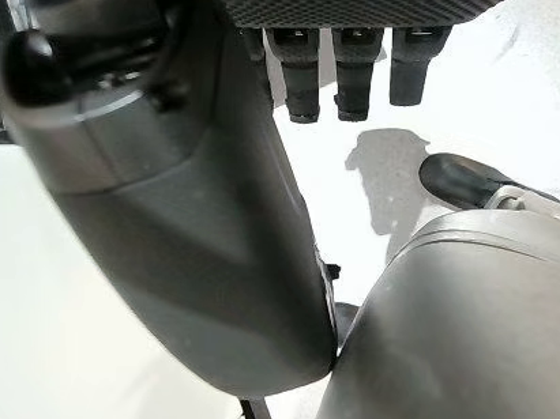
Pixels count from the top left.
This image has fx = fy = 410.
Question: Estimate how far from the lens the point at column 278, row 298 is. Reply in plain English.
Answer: The distance from the camera to the point at column 278, row 298 comes out to 7.0 cm.

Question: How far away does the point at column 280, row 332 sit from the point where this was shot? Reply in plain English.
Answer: The range from the camera to the point at column 280, row 332 is 7.5 cm.

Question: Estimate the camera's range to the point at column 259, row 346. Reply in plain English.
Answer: The distance from the camera to the point at column 259, row 346 comes out to 7.5 cm.

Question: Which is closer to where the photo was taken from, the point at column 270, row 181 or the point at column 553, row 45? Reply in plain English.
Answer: The nearer to the camera, of the point at column 270, row 181 and the point at column 553, row 45, is the point at column 270, row 181.

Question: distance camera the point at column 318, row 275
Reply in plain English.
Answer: The scene depth at the point at column 318, row 275 is 8.0 cm.

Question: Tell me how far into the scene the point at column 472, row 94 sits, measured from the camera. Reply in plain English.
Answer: The scene depth at the point at column 472, row 94 is 58.4 cm.

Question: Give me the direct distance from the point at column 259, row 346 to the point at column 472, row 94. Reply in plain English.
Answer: The Euclidean distance from the point at column 259, row 346 to the point at column 472, row 94 measures 61.7 cm.

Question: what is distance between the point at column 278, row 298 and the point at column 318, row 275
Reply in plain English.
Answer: distance from the point at column 278, row 298 to the point at column 318, row 275 is roughly 1.3 cm

